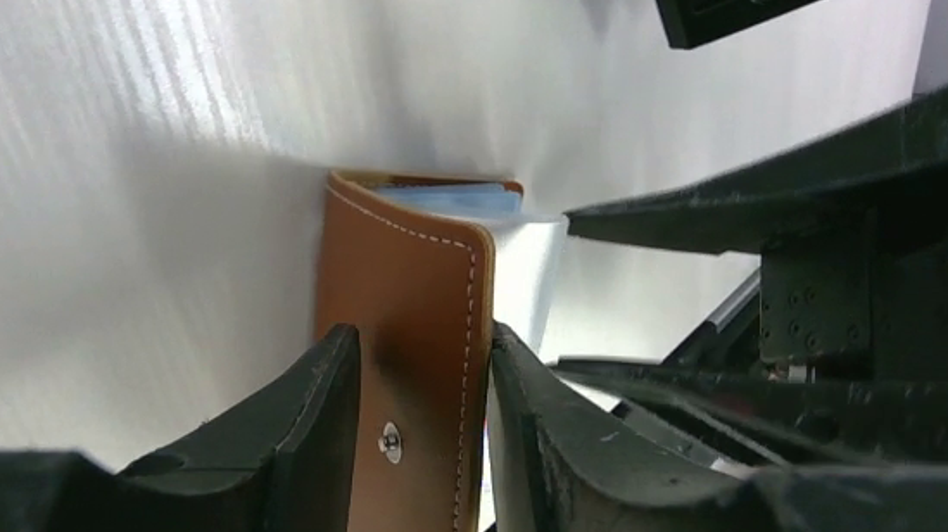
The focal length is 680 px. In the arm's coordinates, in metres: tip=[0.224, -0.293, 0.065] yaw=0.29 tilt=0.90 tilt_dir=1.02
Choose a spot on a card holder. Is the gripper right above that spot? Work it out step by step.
Card holder: at (404, 273)
Spot straight below the gripper: (420, 340)
Gap right in the image ≈ 0.000 m
Gap up in the image ≈ 0.014 m
Image right, in the arm's axes = (cos(yaw), sin(yaw)) = (cos(0.29), sin(0.29)) = (0.958, 0.286)
Image up, in the arm's axes = (-sin(yaw), cos(yaw)) = (-0.286, 0.958)
Move = gap right · image right + gap up · image up = 0.000 · (0.958, 0.286) + 0.014 · (-0.286, 0.958) = (-0.004, 0.013) m
Target = tip + move = (0.224, -0.293) + (-0.004, 0.013) = (0.220, -0.280) m
Length of the move = √((-0.004)² + 0.013²) = 0.014 m
Lined up (within 0.02 m)? 0.014 < 0.02, so yes
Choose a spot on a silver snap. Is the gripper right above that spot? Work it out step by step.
Silver snap: at (391, 443)
Spot straight below the gripper: (420, 340)
Gap right in the image ≈ -0.006 m
Gap up in the image ≈ -0.026 m
Image right, in the arm's axes = (cos(yaw), sin(yaw)) = (cos(0.29), sin(0.29)) = (0.958, 0.286)
Image up, in the arm's axes = (-sin(yaw), cos(yaw)) = (-0.286, 0.958)
Move = gap right · image right + gap up · image up = -0.006 · (0.958, 0.286) + (-0.026) · (-0.286, 0.958) = (0.002, -0.027) m
Target = tip + move = (0.224, -0.293) + (0.002, -0.027) = (0.226, -0.320) m
Length of the move = √(0.002² + (-0.027)²) = 0.027 m
Lined up (within 0.02 m)? 0.027 ≥ 0.02, so no
